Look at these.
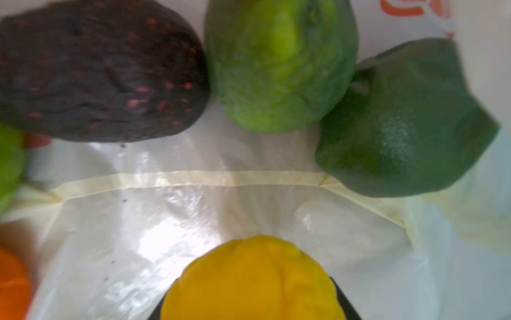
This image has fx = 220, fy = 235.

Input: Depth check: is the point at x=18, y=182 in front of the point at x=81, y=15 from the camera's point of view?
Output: Nope
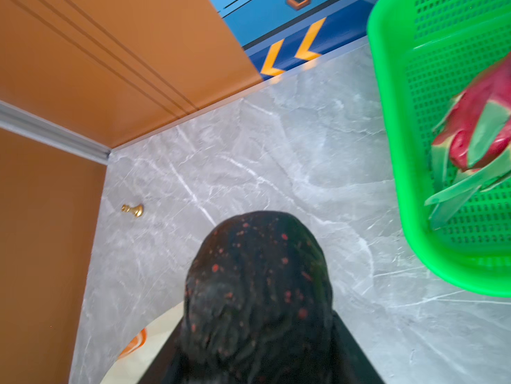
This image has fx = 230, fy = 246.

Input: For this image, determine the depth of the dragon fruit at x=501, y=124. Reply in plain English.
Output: From the lens, the dragon fruit at x=501, y=124 is about 21.4 centimetres away.
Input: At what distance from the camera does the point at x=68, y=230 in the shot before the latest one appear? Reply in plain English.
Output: The camera's distance to the point at x=68, y=230 in the shot before the latest one comes out to 13.2 centimetres.
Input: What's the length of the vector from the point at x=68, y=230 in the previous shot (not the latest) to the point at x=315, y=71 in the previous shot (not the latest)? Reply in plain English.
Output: The point at x=315, y=71 in the previous shot (not the latest) lies at a distance from the point at x=68, y=230 in the previous shot (not the latest) of about 15.7 centimetres.
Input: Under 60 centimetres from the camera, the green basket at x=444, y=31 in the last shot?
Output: Yep
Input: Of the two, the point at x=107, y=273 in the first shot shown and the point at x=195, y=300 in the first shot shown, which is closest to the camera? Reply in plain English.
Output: When the point at x=107, y=273 in the first shot shown and the point at x=195, y=300 in the first shot shown are compared by distance to the camera, the closer is the point at x=195, y=300 in the first shot shown.
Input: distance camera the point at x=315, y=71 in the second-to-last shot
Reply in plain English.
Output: From the lens, the point at x=315, y=71 in the second-to-last shot is about 6.7 centimetres away.
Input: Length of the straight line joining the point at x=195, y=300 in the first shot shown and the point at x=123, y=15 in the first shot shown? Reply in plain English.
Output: The distance separating the point at x=195, y=300 in the first shot shown and the point at x=123, y=15 in the first shot shown is roughly 8.7 centimetres.
